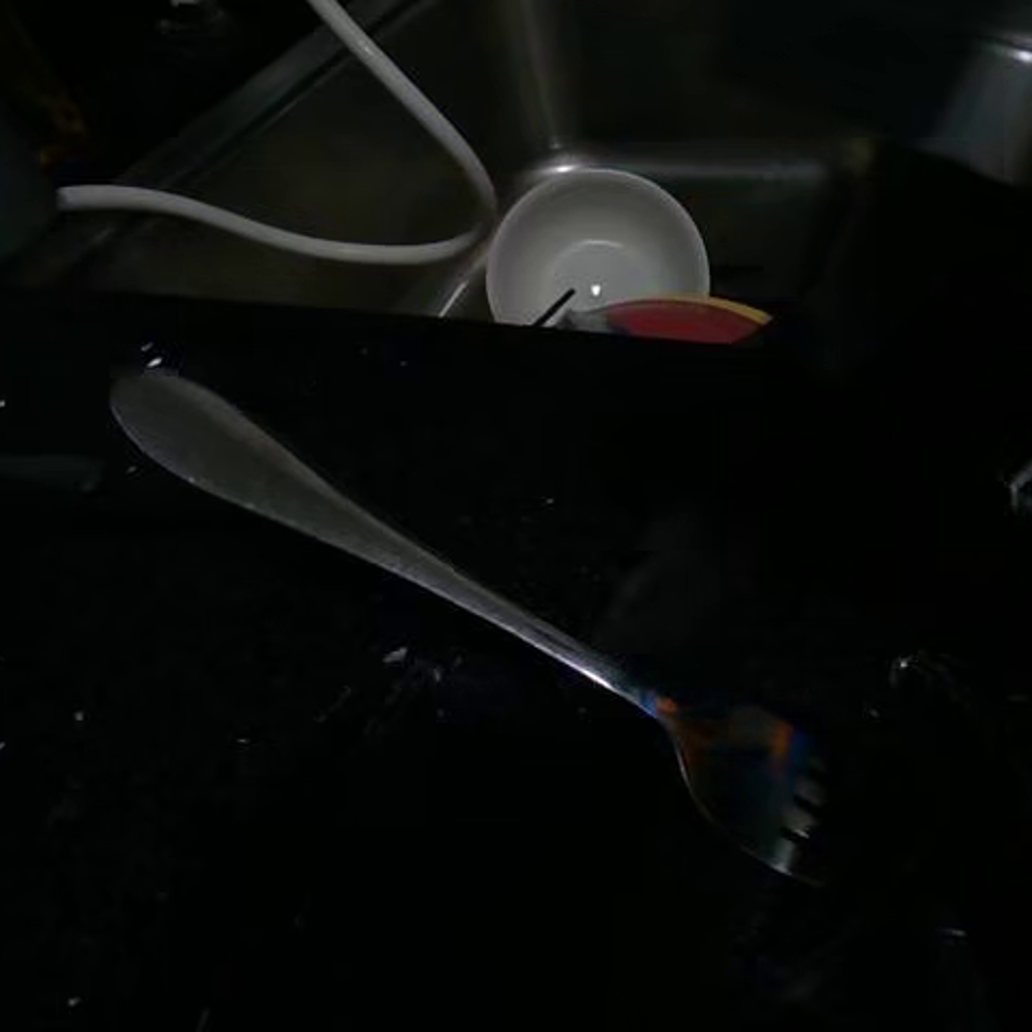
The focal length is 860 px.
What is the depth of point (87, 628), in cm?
20.4
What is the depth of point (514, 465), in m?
0.217
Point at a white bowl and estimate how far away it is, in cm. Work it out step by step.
Location: (603, 235)
Edge pixels: (488, 257), (693, 223)
Size in pixels = √((693 − 488)² + (257 − 223)²) = 208 px
Real size ≈ 14.0 cm
Depth = focal length × real size ÷ size in pixels = 860 × 14.0 ÷ 208 = 57.9 cm
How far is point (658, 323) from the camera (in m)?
0.534
